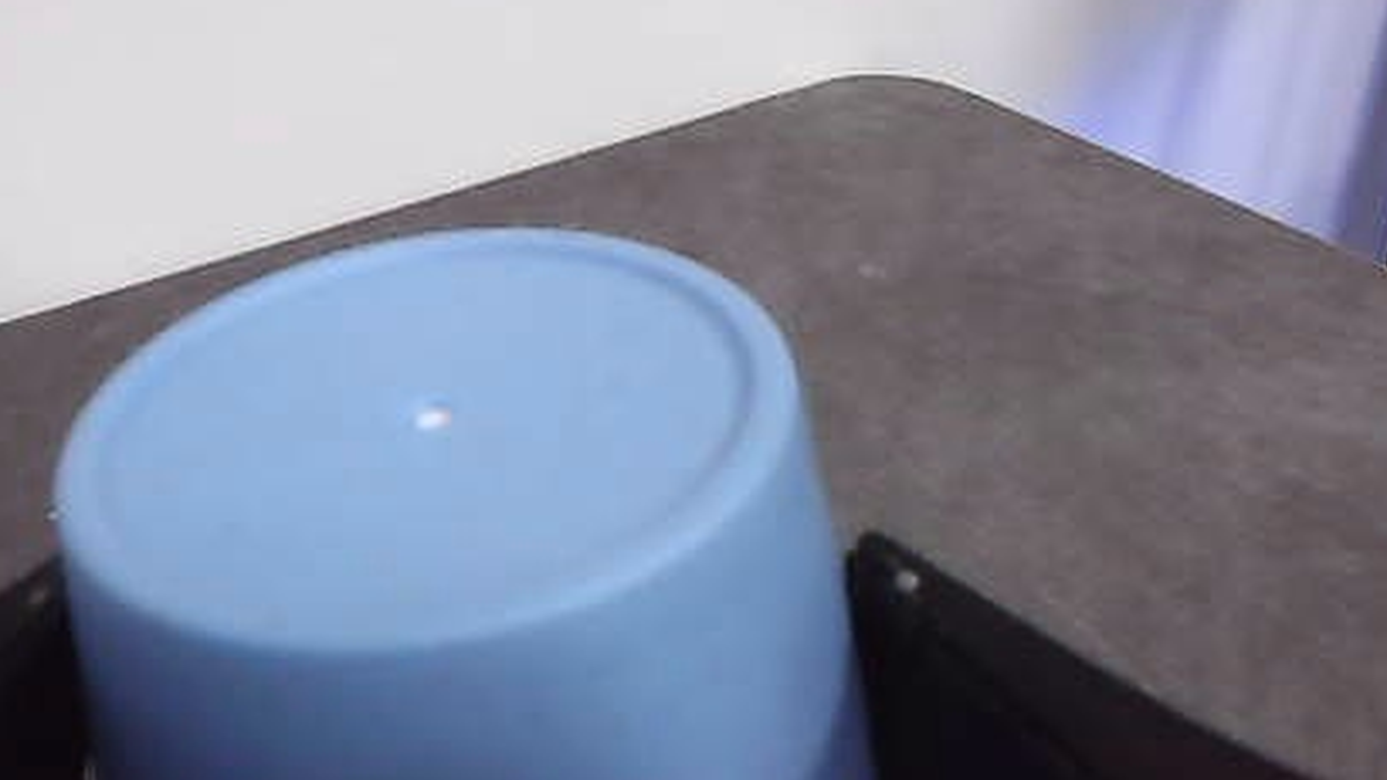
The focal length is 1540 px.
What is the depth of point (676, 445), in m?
0.102
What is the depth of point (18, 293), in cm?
65.1
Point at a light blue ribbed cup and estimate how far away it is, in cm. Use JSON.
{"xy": [456, 574], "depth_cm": 9.5}
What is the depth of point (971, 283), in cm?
67.4
